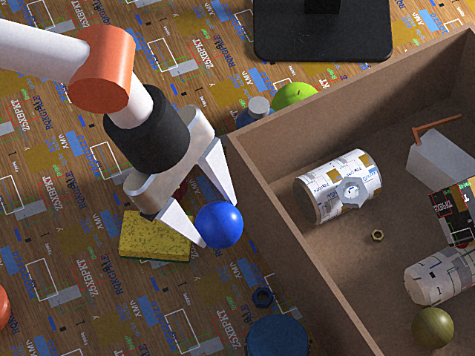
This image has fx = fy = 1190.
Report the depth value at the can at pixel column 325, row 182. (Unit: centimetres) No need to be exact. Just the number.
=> 166
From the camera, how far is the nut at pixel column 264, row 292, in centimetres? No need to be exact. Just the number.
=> 165
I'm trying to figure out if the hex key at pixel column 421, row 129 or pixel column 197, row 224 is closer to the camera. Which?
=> pixel column 197, row 224
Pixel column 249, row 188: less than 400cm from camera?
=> Yes.
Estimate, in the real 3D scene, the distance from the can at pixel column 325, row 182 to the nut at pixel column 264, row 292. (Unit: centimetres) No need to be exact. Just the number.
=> 18
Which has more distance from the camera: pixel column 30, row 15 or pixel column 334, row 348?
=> pixel column 30, row 15
